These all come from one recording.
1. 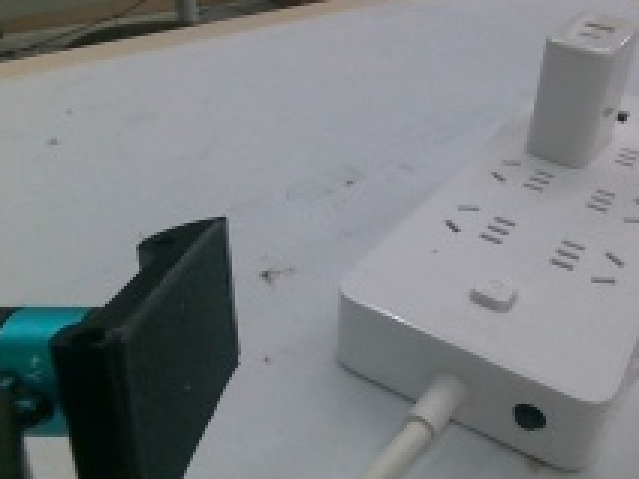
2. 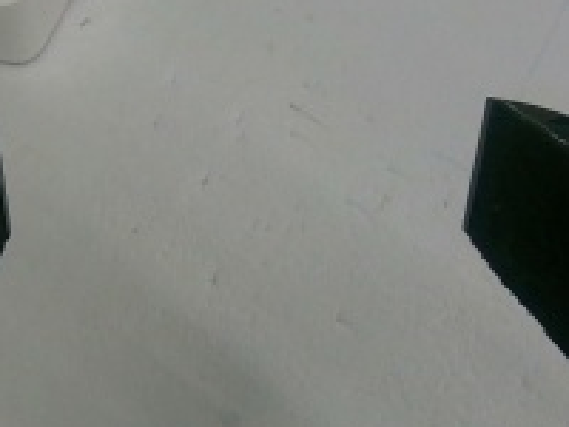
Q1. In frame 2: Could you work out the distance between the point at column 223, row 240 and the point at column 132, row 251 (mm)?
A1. ~28 millimetres.

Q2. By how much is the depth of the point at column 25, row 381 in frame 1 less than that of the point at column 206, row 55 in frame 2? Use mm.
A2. 139 millimetres.

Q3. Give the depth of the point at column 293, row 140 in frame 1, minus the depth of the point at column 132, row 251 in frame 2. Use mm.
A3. 159 millimetres.

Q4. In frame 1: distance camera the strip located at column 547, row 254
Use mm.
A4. ~211 millimetres.

